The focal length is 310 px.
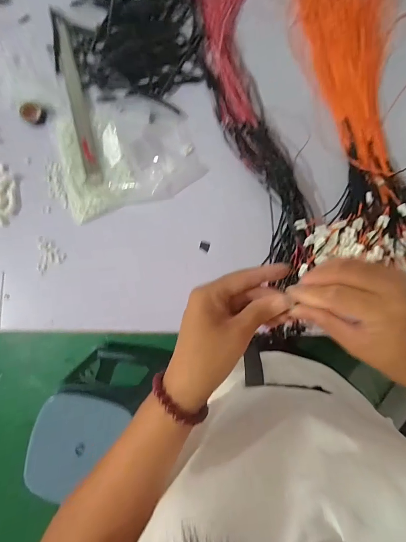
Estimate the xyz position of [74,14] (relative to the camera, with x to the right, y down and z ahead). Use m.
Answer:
(-0.244, -0.489, 0.575)

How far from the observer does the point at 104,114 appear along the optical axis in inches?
21.95

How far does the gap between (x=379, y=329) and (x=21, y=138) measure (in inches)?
25.28

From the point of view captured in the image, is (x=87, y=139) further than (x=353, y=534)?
Yes

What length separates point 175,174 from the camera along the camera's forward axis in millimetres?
562

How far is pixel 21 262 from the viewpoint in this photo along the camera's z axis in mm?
563

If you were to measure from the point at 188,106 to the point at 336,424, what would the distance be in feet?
1.809

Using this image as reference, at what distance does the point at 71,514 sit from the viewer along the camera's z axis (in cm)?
27.6

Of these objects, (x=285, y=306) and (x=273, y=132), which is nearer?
(x=285, y=306)

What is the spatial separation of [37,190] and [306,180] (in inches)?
19.58

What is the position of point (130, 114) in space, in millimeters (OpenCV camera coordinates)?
(-132, -287, 557)

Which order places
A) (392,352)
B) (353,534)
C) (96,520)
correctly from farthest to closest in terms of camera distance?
(96,520)
(392,352)
(353,534)

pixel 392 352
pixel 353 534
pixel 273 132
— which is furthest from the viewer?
pixel 273 132

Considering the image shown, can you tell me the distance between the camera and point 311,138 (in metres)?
0.562

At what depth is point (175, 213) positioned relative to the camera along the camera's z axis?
0.567 meters

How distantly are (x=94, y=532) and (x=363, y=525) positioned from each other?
0.662 feet

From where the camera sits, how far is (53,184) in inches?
22.35

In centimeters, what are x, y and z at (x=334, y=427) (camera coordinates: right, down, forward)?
(10.3, 12.1, 24.6)

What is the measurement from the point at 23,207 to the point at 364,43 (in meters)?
0.705

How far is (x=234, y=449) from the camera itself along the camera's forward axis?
0.810 feet

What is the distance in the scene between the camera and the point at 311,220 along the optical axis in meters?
0.530

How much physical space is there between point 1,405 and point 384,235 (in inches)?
65.20
